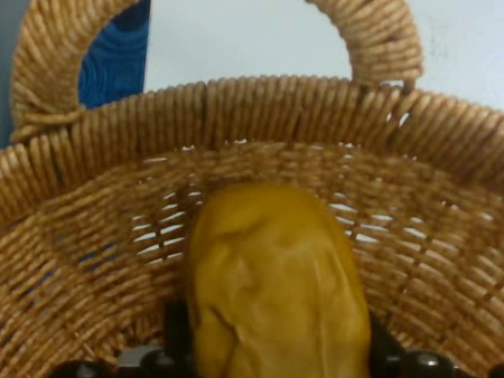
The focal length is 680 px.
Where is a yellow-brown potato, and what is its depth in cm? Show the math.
Position in the image: (278, 304)
Edge pixels: (189, 319), (368, 305)
Apparent size = √((368 - 189)² + (319 - 305)²) = 180 px
Real size ≈ 4.1 cm
Depth = focal length × real size / apparent size = 680 × 4.1 / 180 = 15.5 cm
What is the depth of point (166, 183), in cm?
20.5
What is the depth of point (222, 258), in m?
0.16
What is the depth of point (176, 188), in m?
0.21
